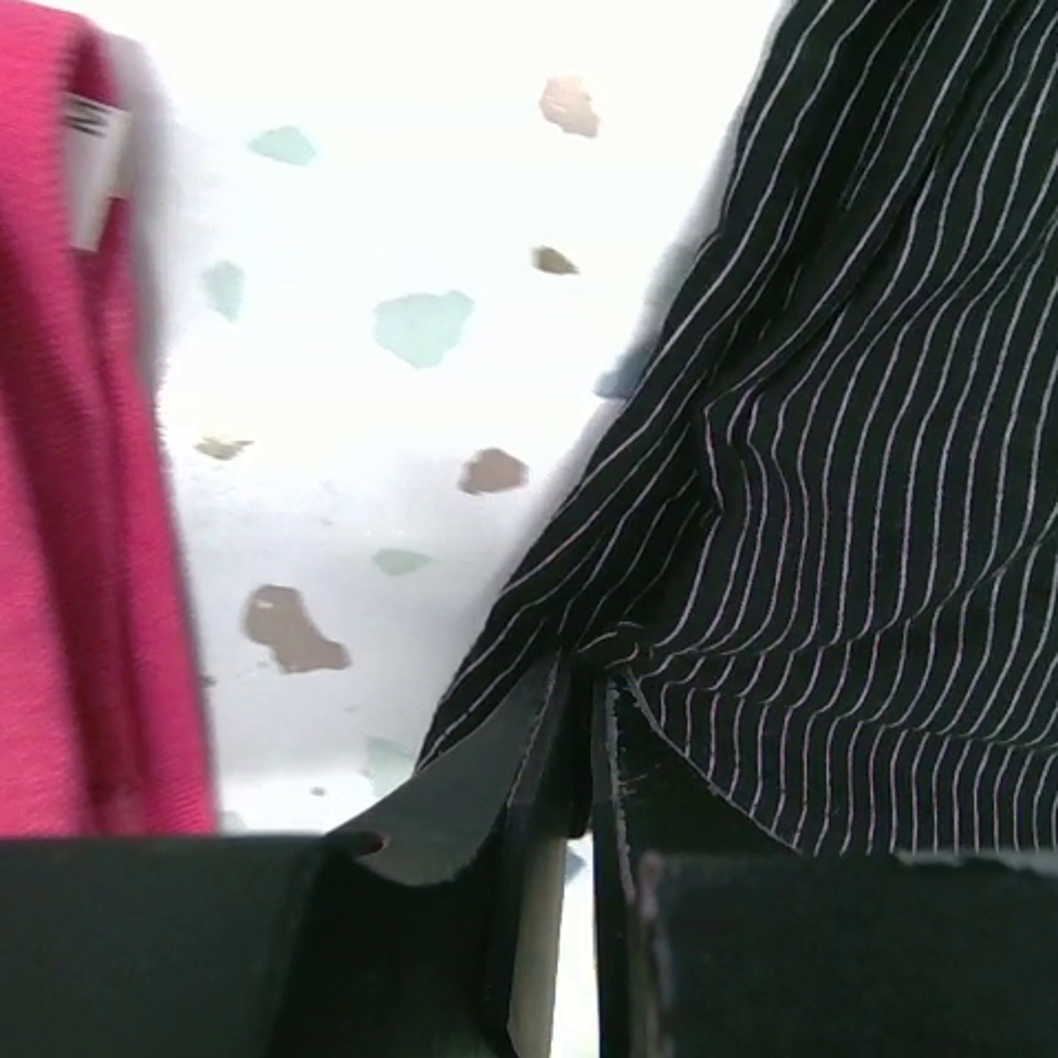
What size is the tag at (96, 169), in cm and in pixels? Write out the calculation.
Actual span ≈ 1.6 cm
Edge pixels: (96, 102), (96, 245)
Apparent span = 245 - 102 = 143 px
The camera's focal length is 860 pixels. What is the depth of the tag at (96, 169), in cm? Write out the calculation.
Distance = focal length · actual span / apparent span = 860 · 1.6 / 143 = 9.6 cm
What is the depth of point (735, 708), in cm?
16.7
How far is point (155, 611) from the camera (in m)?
0.132
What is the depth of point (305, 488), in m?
0.133
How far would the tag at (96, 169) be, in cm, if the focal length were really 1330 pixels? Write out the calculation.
Distance = focal length · actual span / apparent span = 1330 · 1.6 / 143 = 14.9 cm
